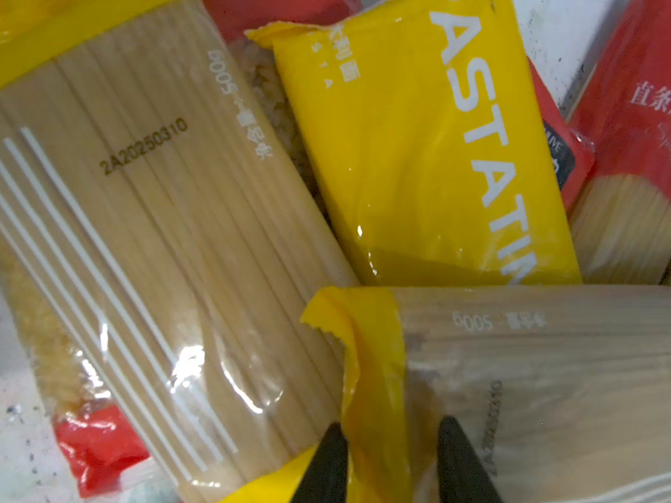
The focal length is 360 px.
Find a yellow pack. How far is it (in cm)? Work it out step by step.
Pixel: (409, 84)
Endpoints: (307, 148), (535, 99)
Size in pixels = sqrt((535 - 307)^2 + (148 - 99)^2) = 233 px
Actual size ≈ 8.3 cm
Distance = focal length * actual size / size in pixels = 360 * 8.3 / 233 = 12.8 cm
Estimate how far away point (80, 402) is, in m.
0.120
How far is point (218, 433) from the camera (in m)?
0.098
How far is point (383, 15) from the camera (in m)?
0.114
